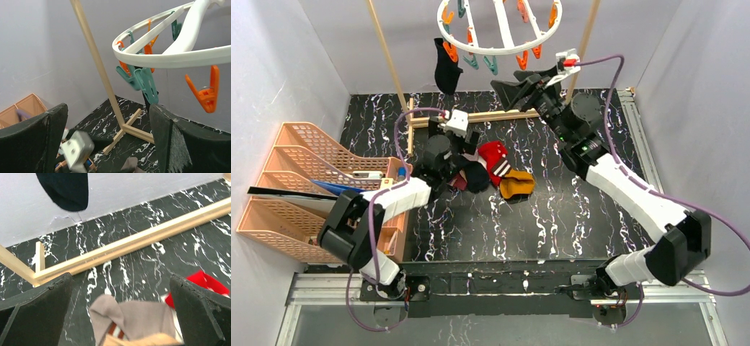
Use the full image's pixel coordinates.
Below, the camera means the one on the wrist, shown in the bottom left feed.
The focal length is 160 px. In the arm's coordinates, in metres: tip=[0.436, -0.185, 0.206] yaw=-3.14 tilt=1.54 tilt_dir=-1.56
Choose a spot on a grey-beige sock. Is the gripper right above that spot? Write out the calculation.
Grey-beige sock: at (142, 317)
Going straight down, the gripper lands at: (140, 327)
Offset right in the picture ≈ 0.003 m
Offset up in the picture ≈ 0.017 m
Picture right, in the arm's axes = (cos(yaw), sin(yaw)) = (cos(-3.14), sin(-3.14)) = (-1.000, -0.002)
Picture up, in the arm's axes = (-sin(yaw), cos(yaw)) = (0.002, -1.000)
Move = offset right × picture right + offset up × picture up = 0.003 × (-1.000, -0.002) + 0.017 × (0.002, -1.000) = (-0.003, -0.017) m
Goal = tip + move = (0.436, -0.185) + (-0.003, -0.017) = (0.433, -0.202) m
Length of the move = √((-0.003)² + (-0.017)²) = 0.017 m
Lined up (within 0.02 m)? 0.017 < 0.02, so yes
